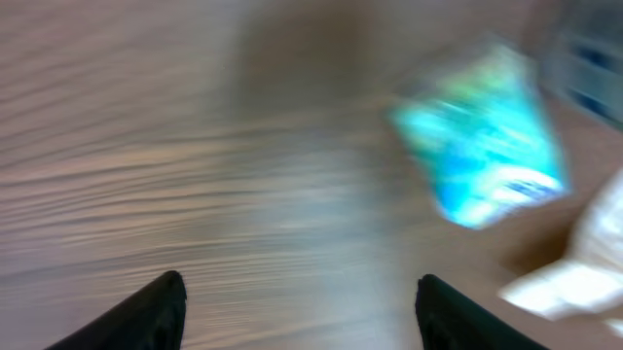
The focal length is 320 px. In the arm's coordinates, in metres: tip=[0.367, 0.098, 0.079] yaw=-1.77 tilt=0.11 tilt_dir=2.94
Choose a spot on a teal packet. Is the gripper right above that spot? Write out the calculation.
Teal packet: pixel (474, 130)
Where the gripper would land: (309, 157)
Offset right in the picture ≈ 0.073 m
Offset up in the picture ≈ 0.025 m
Picture right, in the arm's axes = (cos(yaw), sin(yaw)) = (cos(-1.77), sin(-1.77)) = (-0.198, -0.980)
Picture up, in the arm's axes = (-sin(yaw), cos(yaw)) = (0.980, -0.198)
Move = offset right × picture right + offset up × picture up = 0.073 × (-0.198, -0.980) + 0.025 × (0.980, -0.198) = (0.010, -0.076) m
Goal = tip + move = (0.367, 0.098) + (0.010, -0.076) = (0.377, 0.022) m
Length of the move = √(0.010² + (-0.076)²) = 0.077 m
Lined up (within 0.02 m)? 0.077 ≥ 0.02, so no
